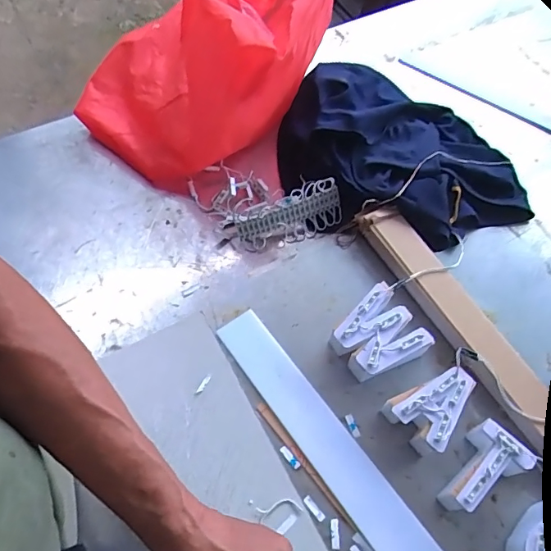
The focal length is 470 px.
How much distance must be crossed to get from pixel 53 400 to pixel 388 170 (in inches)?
18.16

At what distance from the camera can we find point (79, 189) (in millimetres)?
637

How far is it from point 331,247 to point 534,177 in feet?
1.047

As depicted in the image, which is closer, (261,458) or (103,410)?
(103,410)

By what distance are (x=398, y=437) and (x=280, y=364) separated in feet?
0.477

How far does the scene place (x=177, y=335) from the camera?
0.541 meters

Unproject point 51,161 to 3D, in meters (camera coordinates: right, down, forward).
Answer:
(-0.308, -0.157, 0.652)

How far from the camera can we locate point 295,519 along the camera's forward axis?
17.65 inches

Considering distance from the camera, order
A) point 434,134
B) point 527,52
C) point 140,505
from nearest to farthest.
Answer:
1. point 140,505
2. point 434,134
3. point 527,52

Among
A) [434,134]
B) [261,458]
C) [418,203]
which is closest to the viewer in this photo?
[261,458]

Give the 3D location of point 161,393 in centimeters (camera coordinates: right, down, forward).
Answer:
(-12.0, 12.4, 49.8)

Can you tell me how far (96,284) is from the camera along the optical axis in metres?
0.570

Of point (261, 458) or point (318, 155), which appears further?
point (318, 155)

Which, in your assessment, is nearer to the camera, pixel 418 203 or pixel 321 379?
pixel 321 379

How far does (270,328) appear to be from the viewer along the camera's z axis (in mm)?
550

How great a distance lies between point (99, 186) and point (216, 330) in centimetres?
26.8

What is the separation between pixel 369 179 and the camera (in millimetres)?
605

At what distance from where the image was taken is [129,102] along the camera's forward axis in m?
0.649

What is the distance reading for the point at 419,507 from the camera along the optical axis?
0.461 meters

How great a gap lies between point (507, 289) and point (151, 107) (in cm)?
51.4

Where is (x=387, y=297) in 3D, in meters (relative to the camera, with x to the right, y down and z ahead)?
(0.123, 0.024, 0.523)

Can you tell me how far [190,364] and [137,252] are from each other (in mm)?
167

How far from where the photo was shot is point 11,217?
62.1 cm
